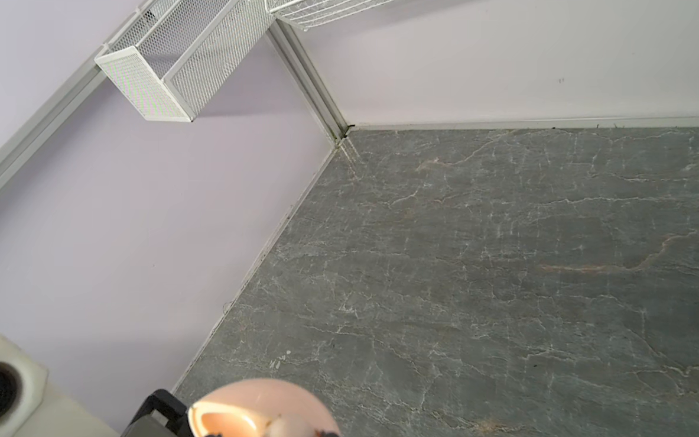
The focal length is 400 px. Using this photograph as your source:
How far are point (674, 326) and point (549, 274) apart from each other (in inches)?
3.93

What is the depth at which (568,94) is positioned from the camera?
577mm

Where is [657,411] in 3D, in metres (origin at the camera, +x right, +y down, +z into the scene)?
(0.230, 0.141, 0.361)

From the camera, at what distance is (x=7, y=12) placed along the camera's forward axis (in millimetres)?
419

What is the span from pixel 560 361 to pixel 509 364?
0.041 m

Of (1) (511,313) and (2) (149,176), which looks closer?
(1) (511,313)

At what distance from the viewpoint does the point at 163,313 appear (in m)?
0.597

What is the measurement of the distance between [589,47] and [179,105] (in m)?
0.472

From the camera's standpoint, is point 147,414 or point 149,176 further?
point 149,176

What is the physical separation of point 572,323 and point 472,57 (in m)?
0.350

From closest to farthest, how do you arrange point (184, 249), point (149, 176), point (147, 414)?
point (147, 414) → point (149, 176) → point (184, 249)

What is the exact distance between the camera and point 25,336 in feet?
1.480

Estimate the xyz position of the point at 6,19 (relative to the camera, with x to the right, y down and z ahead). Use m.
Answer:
(-0.421, -0.231, 0.418)

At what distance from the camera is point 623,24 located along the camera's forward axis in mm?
491

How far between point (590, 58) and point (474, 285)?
0.911ft

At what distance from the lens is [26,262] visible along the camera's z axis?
448mm

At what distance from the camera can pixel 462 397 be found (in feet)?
1.382

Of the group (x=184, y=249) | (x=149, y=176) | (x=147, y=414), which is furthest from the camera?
(x=184, y=249)

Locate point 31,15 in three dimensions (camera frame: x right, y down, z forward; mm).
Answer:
(-402, -242, 437)

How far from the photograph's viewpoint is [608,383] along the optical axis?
384mm

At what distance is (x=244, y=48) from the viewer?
1.664ft

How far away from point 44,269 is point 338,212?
0.451 m

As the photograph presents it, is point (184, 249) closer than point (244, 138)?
Yes
